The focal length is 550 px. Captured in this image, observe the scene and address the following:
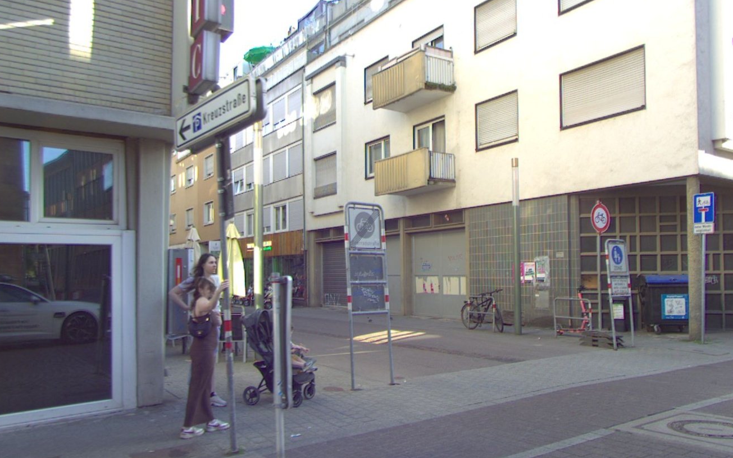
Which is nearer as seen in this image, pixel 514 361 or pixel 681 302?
pixel 514 361

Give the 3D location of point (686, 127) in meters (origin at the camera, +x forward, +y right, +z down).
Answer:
(12.86, 7.21, -2.18)

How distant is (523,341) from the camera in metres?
12.1

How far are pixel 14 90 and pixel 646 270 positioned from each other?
552 inches

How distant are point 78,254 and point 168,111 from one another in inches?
73.8

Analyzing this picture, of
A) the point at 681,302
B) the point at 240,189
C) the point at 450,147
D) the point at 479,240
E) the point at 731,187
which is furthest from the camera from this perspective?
the point at 240,189

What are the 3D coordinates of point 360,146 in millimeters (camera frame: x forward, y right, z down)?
(23696, -284, -3377)

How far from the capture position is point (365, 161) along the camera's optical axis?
23687mm

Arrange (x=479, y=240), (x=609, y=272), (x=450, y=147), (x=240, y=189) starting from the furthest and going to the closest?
(x=240, y=189) > (x=450, y=147) > (x=479, y=240) > (x=609, y=272)

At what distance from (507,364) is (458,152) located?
35.2 ft

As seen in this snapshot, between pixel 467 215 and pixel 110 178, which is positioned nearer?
pixel 110 178

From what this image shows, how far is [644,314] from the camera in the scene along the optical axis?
564 inches

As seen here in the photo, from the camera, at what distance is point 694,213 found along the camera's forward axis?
1261 centimetres

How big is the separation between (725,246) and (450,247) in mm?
8075

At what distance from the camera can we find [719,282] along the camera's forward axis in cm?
1487

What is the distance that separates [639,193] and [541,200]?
2516 mm

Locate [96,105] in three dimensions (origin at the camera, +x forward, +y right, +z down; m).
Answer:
(5.88, -2.89, -1.26)

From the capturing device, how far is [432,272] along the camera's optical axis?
67.1 ft

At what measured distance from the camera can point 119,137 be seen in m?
6.49

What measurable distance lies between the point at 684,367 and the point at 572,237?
269 inches

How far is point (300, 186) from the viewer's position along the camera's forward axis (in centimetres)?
2800

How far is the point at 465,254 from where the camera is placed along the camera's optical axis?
61.0ft

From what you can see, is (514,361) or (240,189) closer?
(514,361)
